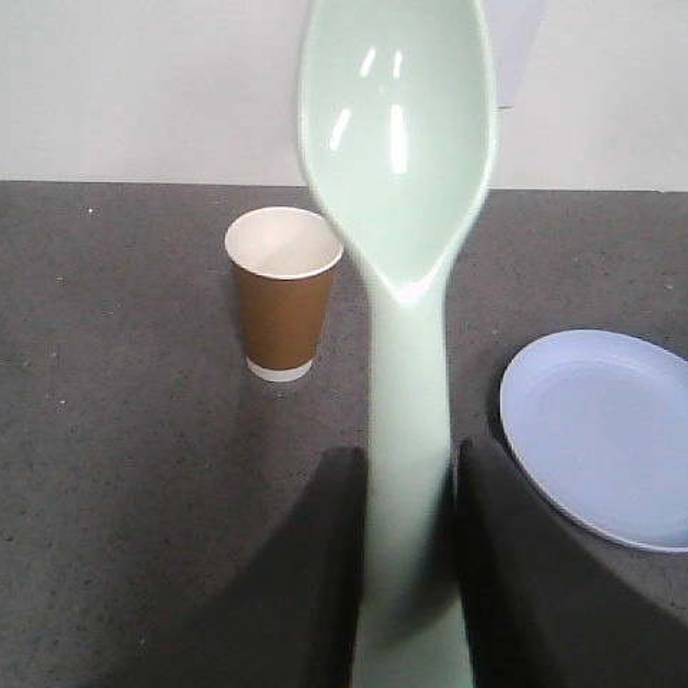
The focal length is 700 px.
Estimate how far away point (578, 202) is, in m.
0.894
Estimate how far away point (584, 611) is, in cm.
7.2
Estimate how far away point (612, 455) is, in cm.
59.7
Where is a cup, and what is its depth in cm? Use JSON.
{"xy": [284, 251], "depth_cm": 57.8}
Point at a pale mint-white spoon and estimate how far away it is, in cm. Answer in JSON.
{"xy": [396, 79], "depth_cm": 14.1}
